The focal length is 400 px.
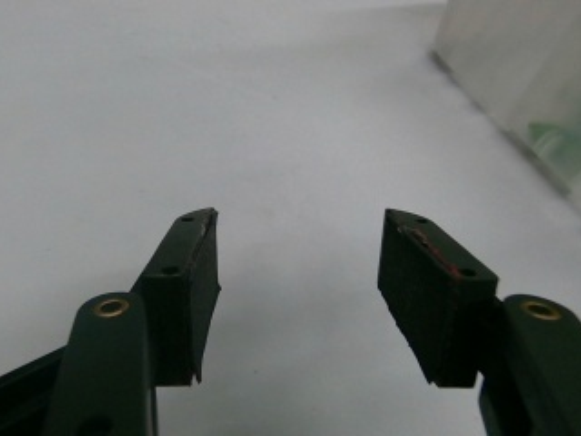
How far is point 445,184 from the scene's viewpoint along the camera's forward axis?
7.94 inches

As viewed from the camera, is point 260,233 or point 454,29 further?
point 454,29

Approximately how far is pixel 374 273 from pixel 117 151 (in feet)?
0.43

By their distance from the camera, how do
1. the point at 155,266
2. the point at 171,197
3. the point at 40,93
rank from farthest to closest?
the point at 40,93 → the point at 171,197 → the point at 155,266

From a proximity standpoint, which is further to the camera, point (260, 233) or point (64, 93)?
point (64, 93)

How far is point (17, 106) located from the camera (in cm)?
18.9

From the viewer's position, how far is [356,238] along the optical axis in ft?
0.58

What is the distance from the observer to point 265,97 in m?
0.22

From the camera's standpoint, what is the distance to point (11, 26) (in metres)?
0.22

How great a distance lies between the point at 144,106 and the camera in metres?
0.20

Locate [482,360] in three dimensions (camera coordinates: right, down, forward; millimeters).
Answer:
(36, 27, 76)

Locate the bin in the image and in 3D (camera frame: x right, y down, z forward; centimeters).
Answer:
(531, 82), at (11.9, -6.7, 20.4)

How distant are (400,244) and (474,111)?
179mm

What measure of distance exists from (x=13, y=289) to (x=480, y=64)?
0.832 ft

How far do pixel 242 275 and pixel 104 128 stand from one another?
0.10m

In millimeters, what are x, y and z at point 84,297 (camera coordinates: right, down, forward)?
(-77, 30, 142)

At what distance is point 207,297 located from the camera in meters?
0.09

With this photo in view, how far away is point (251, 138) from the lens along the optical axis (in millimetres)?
200
